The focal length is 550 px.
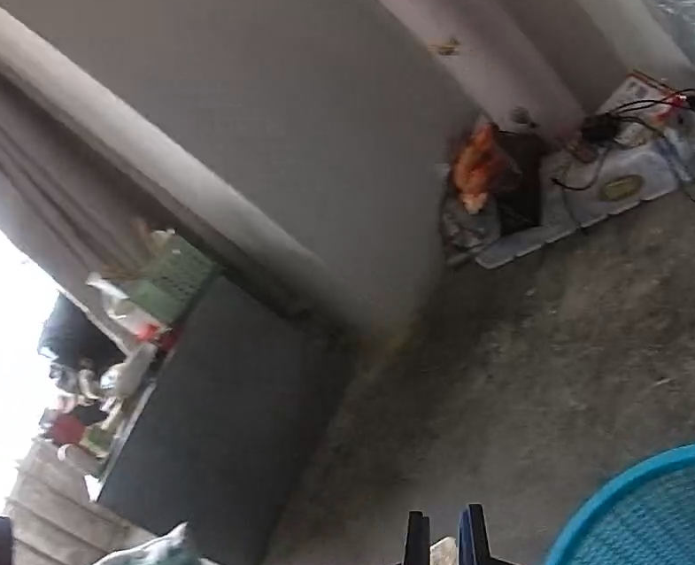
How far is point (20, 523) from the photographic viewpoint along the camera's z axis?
1987 millimetres

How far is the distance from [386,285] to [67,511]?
1.897 meters

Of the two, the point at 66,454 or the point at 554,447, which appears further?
the point at 66,454

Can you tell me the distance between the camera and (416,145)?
4.315 ft

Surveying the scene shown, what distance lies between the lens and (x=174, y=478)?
105.9 cm

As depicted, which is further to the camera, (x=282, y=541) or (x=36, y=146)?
(x=36, y=146)

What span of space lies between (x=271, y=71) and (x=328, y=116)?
0.556ft

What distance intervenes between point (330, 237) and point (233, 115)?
0.345m

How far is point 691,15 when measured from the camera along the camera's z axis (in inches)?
24.86

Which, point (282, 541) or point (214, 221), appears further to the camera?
point (214, 221)

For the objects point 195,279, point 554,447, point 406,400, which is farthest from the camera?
point 195,279

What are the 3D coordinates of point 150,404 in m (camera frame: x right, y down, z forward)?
(-0.414, 0.232, 1.064)

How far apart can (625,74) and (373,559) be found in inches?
42.77

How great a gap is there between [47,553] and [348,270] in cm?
201.8

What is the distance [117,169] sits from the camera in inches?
51.85

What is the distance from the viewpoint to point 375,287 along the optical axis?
1237mm

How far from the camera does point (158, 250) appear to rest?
46.35 inches

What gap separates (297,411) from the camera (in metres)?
1.225

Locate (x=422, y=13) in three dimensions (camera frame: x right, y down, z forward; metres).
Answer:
(0.121, -0.524, 0.962)

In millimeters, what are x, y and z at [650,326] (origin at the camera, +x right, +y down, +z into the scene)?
(423, 49, 688)

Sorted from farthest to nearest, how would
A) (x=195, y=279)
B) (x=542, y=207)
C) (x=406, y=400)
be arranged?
1. (x=195, y=279)
2. (x=406, y=400)
3. (x=542, y=207)

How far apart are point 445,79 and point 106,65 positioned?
84.0cm

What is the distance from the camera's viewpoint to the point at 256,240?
1.249 metres
